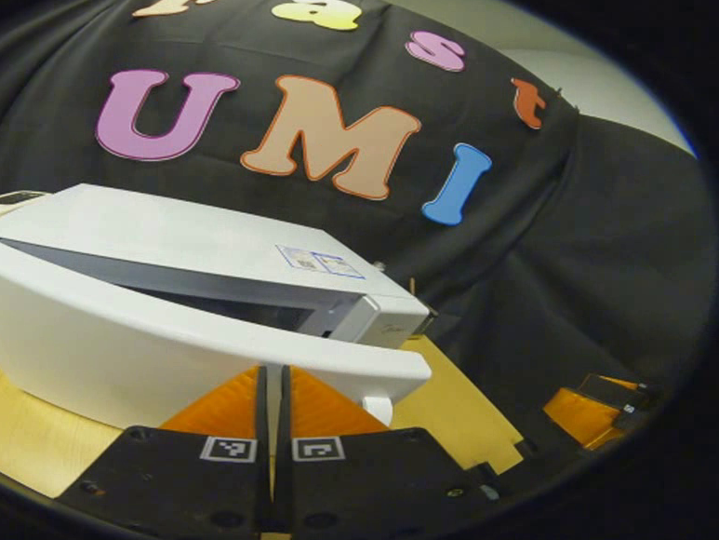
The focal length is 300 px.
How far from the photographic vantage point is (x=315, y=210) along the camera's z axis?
26.68 inches

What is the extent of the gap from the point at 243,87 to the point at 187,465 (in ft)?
2.232

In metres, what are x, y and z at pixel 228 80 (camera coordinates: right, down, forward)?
(-0.240, -0.455, 0.458)

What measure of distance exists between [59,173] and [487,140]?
1089 mm

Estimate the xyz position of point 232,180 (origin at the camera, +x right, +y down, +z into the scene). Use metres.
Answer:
(-0.262, -0.220, 0.563)

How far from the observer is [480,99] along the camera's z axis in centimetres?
62.8

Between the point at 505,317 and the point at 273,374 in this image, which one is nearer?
the point at 273,374

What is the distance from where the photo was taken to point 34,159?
320 millimetres

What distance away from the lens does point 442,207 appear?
30.32 inches

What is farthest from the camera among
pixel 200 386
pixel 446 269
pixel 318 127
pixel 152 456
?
pixel 446 269

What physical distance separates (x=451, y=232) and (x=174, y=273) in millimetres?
767

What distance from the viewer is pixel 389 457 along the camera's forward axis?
0.232ft

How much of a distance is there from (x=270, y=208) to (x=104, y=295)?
55.8cm

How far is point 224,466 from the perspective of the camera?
5.7cm

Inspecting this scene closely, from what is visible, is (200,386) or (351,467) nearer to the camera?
(351,467)

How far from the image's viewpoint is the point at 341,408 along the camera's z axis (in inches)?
4.26

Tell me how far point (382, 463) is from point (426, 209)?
0.753 metres

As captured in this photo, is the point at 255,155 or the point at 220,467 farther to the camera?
the point at 255,155

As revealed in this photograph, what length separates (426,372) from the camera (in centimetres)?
18.1

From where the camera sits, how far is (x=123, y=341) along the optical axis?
0.338 feet

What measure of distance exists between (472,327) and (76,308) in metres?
1.121

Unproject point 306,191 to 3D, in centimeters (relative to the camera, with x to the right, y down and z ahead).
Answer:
(-11.5, -20.4, 64.8)

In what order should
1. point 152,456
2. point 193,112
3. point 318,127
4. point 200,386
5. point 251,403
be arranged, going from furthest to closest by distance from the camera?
point 318,127 → point 193,112 → point 200,386 → point 251,403 → point 152,456
